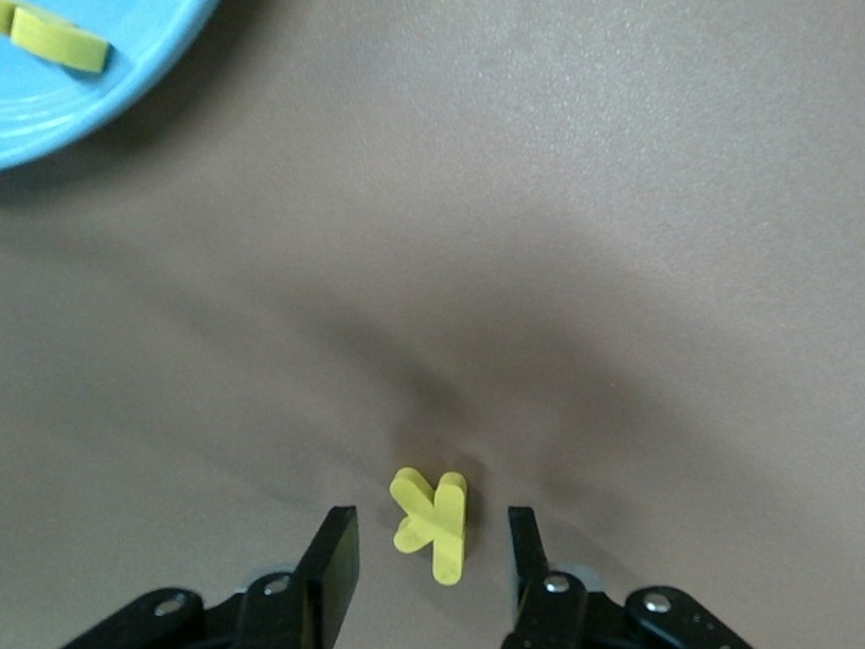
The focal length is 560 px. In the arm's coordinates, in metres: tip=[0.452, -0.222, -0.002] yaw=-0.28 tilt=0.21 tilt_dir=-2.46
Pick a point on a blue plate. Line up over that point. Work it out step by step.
Blue plate: at (149, 16)
Spot straight below the gripper: (432, 532)
Gap right in the picture ≈ -0.067 m
Gap up in the picture ≈ 0.143 m
Picture right, in the arm's axes = (cos(yaw), sin(yaw)) = (cos(-0.28), sin(-0.28)) = (0.961, -0.276)
Picture up, in the arm's axes = (-sin(yaw), cos(yaw)) = (0.276, 0.961)
Move = gap right × picture right + gap up × picture up = -0.067 × (0.961, -0.276) + 0.143 × (0.276, 0.961) = (-0.025, 0.156) m
Goal = tip + move = (0.452, -0.222) + (-0.025, 0.156) = (0.427, -0.066) m
Distance to move = √((-0.025)² + 0.156²) = 0.158 m
Already lined up (within 0.02 m)? 0.158 ≥ 0.02, so no
